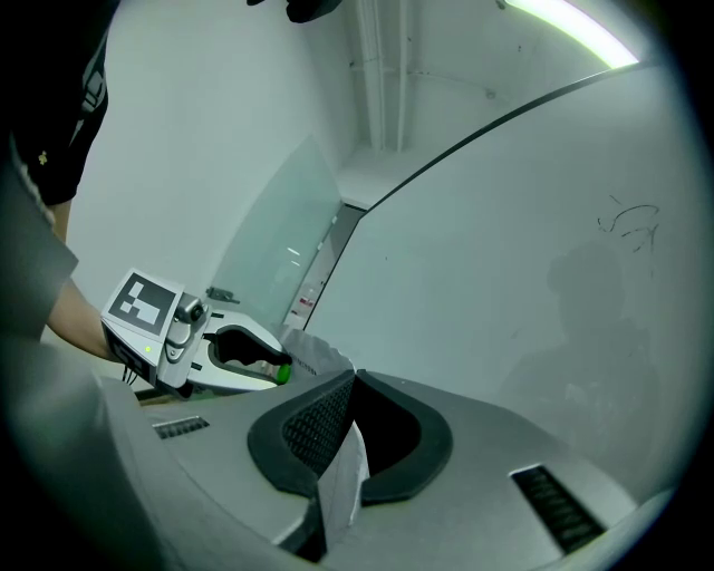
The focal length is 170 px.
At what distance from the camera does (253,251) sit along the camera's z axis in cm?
112.7

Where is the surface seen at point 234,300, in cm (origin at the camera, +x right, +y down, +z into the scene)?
(-87.7, 12.8, 104.6)

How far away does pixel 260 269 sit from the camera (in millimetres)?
1219

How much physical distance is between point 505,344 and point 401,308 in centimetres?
12.9

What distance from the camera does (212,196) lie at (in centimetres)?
76.9

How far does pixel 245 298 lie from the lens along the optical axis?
115.3 cm

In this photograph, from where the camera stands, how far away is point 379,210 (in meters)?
0.53

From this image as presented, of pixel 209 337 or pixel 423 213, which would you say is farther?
pixel 423 213

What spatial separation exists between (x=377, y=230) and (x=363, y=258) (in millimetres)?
90

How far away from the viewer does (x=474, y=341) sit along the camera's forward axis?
0.364 feet

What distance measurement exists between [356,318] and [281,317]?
4.975ft

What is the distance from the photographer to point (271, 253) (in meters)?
1.28

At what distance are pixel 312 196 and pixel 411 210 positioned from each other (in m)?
1.44

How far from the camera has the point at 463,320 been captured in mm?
129

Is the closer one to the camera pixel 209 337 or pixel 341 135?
pixel 209 337

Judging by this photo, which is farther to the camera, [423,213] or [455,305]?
[423,213]

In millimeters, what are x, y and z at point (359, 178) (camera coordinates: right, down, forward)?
(28, -1327, 1955)

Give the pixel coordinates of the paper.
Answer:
(344, 474)
